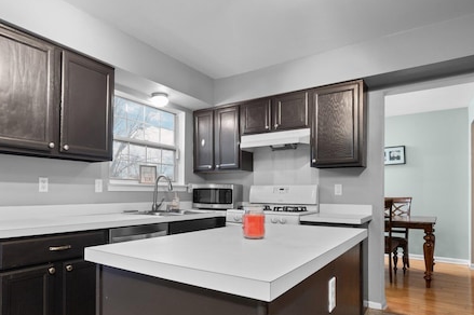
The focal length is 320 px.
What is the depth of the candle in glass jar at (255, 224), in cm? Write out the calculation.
Endpoints: (253, 206), (253, 239)
Actual size: about 14.1 cm
Size in the image = 239 - 206 = 33 px
Depth = focal length * actual size / size in the image = 320 * 14.1 / 33 = 136.7 cm
